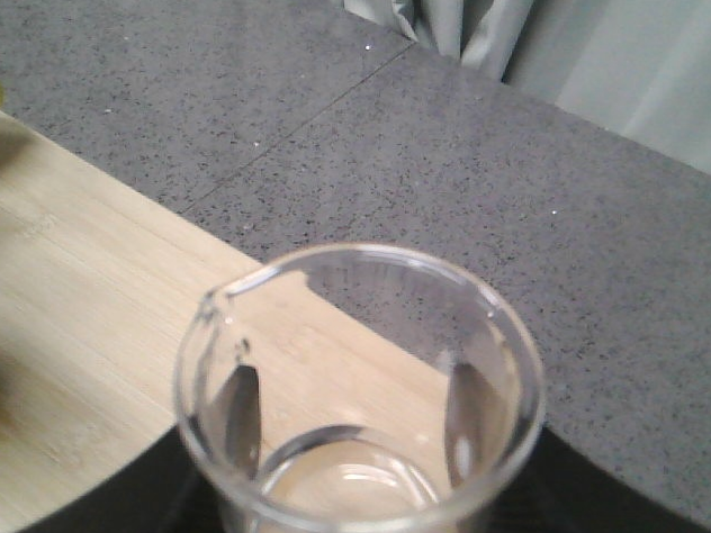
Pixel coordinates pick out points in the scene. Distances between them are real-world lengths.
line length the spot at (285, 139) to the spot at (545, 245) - 7 inches.
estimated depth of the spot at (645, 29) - 17 inches.
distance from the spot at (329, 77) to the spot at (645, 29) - 10 inches.
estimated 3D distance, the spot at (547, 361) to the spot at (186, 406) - 9 inches.
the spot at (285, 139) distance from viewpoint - 14 inches.
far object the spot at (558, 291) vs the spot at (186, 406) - The spot at (558, 291).
